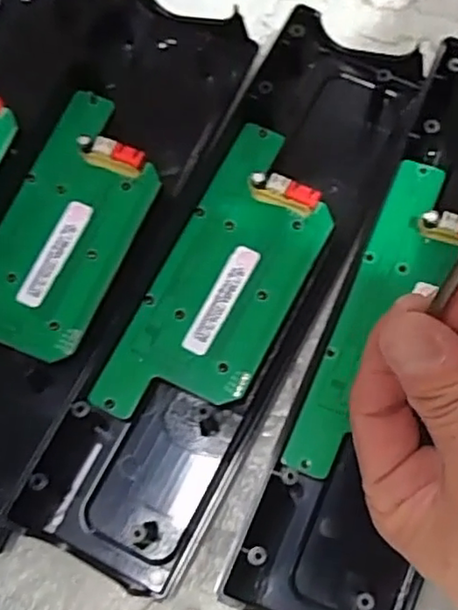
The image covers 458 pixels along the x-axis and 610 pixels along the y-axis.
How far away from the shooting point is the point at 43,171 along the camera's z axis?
282mm

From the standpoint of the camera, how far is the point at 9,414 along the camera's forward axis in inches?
9.91

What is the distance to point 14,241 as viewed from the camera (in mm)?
271

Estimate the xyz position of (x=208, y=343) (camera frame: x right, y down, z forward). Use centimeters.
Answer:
(-0.8, 1.7, 24.8)

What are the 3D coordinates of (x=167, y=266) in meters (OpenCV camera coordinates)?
(-0.025, -0.014, 0.262)

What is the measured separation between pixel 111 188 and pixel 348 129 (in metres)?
0.108

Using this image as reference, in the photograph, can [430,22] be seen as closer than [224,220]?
No

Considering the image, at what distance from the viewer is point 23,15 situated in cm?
32.5

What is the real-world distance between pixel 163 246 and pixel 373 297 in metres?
0.089

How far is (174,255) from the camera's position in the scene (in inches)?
10.39

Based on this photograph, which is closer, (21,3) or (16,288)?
(16,288)

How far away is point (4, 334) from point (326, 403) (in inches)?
5.22

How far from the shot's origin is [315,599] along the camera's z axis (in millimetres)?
213

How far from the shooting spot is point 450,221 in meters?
0.254

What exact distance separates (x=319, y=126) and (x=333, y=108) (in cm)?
1.1

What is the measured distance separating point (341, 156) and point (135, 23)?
4.44 inches

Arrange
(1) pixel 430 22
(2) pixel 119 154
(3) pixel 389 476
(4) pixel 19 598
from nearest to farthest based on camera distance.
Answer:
(3) pixel 389 476 → (4) pixel 19 598 → (2) pixel 119 154 → (1) pixel 430 22

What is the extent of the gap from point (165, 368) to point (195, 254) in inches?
1.99

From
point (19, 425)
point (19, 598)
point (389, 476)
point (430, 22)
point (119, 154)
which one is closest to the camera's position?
point (389, 476)

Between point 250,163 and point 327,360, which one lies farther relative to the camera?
point 250,163

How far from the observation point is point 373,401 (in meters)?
0.170

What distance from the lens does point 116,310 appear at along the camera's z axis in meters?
0.256

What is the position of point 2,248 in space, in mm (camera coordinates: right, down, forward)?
(-95, -21, 270)
